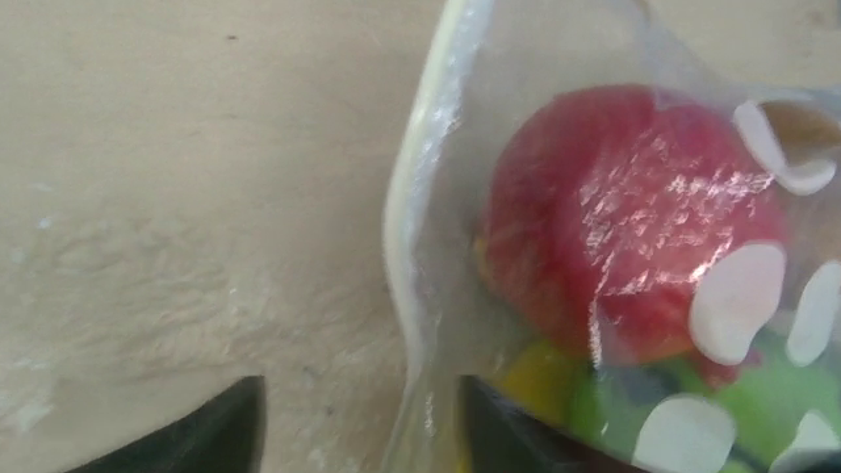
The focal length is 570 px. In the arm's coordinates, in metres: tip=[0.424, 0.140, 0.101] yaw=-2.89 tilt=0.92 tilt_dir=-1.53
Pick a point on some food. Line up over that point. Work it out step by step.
Food: pixel (632, 189)
Spot straight below the gripper: (299, 368)
Offset right in the image ≈ 0.073 m
Offset up in the image ≈ 0.051 m
Image right, in the arm's axes = (cos(yaw), sin(yaw)) = (cos(-2.89), sin(-2.89)) = (-0.969, -0.249)
Image up, in the arm's axes = (-sin(yaw), cos(yaw)) = (0.249, -0.969)
Move = offset right × image right + offset up × image up = 0.073 × (-0.969, -0.249) + 0.051 × (0.249, -0.969) = (-0.058, -0.068) m
Target = tip + move = (0.424, 0.140) + (-0.058, -0.068) = (0.366, 0.072) m
Distance to move = √((-0.058)² + (-0.068)²) = 0.089 m
Lined up before the move (within 0.02 m)? 0.089 ≥ 0.02, so no
